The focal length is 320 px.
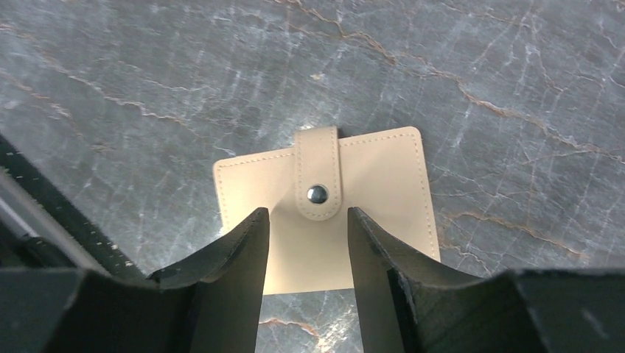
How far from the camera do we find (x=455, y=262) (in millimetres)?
164

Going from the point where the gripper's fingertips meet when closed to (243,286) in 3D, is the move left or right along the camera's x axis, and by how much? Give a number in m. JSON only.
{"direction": "left", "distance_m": 0.018}

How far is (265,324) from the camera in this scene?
0.607 ft

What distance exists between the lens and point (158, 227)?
19.5cm

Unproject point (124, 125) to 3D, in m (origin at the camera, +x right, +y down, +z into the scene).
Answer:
(-0.116, -0.033, 0.196)

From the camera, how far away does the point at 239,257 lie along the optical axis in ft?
0.29

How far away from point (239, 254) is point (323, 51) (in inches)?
4.90

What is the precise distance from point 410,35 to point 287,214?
0.11 metres

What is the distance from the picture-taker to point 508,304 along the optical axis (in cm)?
3.3

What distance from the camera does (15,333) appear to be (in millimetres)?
30

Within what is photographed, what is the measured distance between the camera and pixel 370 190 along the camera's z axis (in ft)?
0.53

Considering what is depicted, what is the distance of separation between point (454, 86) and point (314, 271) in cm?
12.0

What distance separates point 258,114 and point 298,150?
36mm

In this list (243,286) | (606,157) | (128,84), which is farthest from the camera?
(128,84)

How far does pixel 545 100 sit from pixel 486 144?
0.03 metres

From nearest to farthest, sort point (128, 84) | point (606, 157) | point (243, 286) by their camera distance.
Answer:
point (243, 286) → point (606, 157) → point (128, 84)

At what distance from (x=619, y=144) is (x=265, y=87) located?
176 mm

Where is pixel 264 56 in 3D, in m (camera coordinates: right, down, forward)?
(-0.026, -0.068, 0.178)

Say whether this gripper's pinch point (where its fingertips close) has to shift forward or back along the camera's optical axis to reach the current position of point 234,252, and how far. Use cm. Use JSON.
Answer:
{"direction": "back", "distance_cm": 5.9}

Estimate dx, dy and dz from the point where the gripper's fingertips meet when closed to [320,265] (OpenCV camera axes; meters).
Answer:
(0.006, 0.030, 0.020)

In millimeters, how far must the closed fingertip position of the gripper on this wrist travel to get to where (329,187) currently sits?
19

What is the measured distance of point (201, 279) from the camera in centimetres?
6.8

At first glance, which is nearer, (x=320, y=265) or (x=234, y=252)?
(x=234, y=252)

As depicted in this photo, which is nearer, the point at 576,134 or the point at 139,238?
the point at 576,134

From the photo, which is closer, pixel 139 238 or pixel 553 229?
pixel 553 229

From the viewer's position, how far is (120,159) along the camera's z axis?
7.79 inches

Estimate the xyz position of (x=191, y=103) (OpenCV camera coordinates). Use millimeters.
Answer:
(-70, -44, 187)
